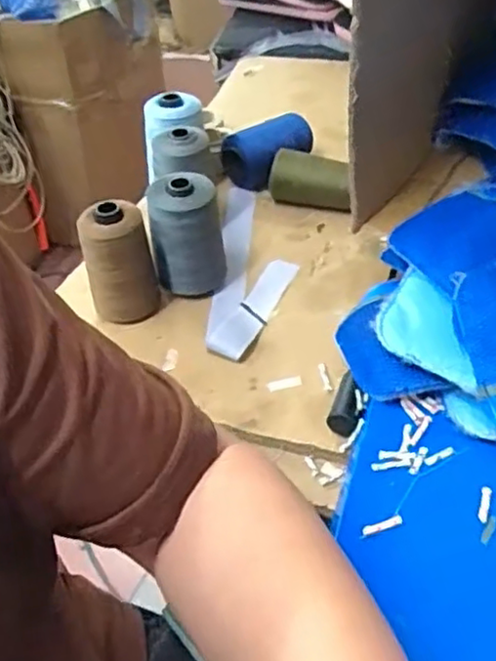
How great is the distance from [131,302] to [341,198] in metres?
0.278

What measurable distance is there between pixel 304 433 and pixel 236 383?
0.079 metres

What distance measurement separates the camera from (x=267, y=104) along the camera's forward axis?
1.008m

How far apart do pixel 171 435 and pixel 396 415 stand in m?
0.256

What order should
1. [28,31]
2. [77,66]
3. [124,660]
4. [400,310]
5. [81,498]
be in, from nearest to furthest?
[81,498] → [124,660] → [400,310] → [28,31] → [77,66]

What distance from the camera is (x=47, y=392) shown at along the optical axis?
0.874ft

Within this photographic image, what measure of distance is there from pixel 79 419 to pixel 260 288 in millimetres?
389

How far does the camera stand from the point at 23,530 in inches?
11.62

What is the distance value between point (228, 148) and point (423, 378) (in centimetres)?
40.1

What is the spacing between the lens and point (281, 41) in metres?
1.118

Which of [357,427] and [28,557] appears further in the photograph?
[357,427]

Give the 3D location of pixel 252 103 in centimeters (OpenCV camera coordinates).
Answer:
(0.7, -35.9, 100.7)

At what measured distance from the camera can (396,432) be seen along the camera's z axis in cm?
50.0

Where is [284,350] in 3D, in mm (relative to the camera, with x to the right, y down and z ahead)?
(33, 17, 593)

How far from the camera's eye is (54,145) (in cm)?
172.2

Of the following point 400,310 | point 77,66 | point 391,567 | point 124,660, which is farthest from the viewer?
point 77,66

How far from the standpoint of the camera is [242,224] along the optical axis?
72.6cm

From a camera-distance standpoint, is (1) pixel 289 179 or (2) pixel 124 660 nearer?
(2) pixel 124 660

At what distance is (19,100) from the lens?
5.285 feet

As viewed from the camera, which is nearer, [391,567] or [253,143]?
[391,567]

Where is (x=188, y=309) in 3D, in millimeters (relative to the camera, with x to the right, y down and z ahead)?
(-58, -21, 640)

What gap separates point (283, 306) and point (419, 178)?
0.807 ft

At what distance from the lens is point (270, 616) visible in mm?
252
